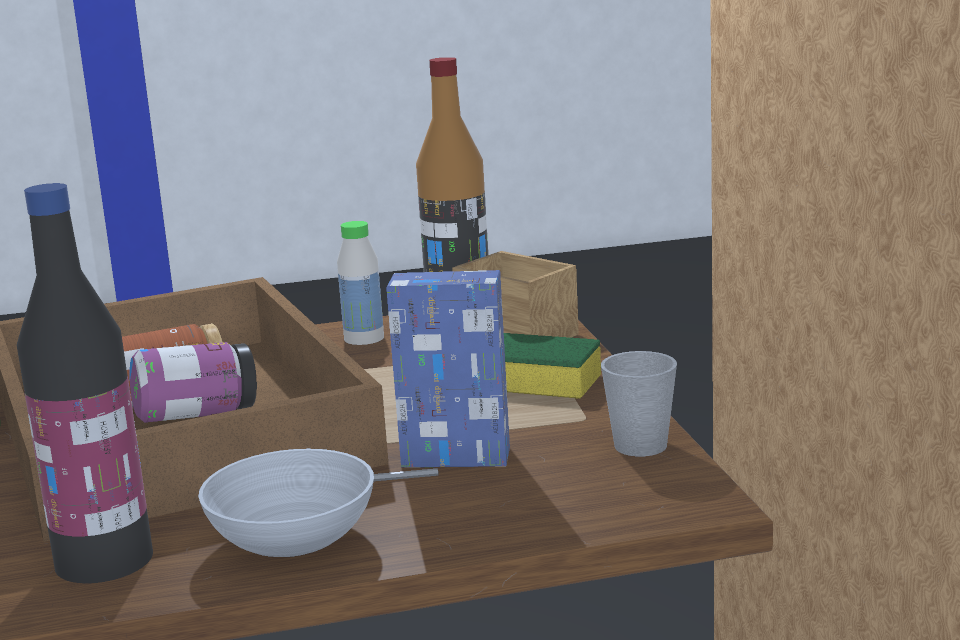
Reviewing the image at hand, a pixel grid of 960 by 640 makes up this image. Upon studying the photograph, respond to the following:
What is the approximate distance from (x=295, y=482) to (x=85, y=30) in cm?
284.3

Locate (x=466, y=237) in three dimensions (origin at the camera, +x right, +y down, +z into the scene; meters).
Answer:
(-0.015, -0.093, 1.575)

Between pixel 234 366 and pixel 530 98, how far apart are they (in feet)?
10.017

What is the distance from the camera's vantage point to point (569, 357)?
1.377 meters

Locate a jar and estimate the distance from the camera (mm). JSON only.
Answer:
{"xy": [192, 381], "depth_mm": 1333}

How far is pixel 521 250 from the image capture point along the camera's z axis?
4432 mm

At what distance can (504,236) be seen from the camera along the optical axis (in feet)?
14.457

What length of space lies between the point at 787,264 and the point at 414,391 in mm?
513

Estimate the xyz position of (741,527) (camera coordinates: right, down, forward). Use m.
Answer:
(0.206, 0.164, 1.106)

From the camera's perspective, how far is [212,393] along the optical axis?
52.84 inches

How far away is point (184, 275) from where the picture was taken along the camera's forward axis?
423.9 cm

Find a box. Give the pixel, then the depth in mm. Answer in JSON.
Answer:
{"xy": [449, 368], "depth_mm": 1210}

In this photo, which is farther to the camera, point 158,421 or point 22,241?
point 22,241

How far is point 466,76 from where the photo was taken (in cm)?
423.2

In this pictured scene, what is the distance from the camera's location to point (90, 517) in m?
1.057

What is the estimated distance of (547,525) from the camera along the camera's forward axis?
112.2 centimetres

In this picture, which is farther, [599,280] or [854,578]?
[599,280]

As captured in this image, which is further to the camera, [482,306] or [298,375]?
[298,375]

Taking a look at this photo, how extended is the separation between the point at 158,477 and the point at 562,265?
0.550 metres
